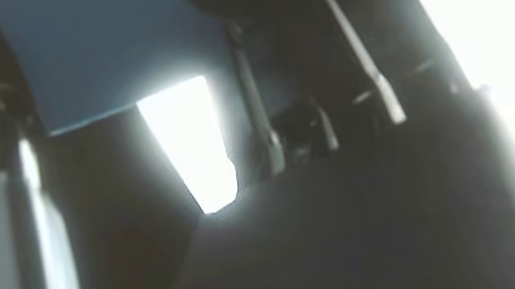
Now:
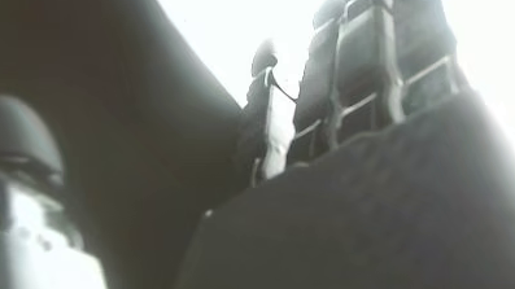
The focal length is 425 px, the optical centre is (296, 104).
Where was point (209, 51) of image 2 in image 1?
[175, 150]
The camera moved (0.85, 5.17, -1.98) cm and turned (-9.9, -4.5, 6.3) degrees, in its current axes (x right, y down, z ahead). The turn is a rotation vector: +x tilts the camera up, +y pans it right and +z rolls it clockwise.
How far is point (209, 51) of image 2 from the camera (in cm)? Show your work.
Match in image 1: (175, 150)
Lens distortion: small
With the camera's turn undone = (175, 150) rotated by (9.9, 4.5, -6.3) degrees = (213, 87)
Disparity in y = 87 − 51 = 36 px
Pixels from centre = 87 − 104 = -17 px
Depth = (focal length × move down − pixels from centre × move ahead) / disparity = (425 × 5.17 − (-17) × (-1.98)) / 36 = (2197.25 − 33.66) / 36 = 2163.59 / 36 = 60.1 cm
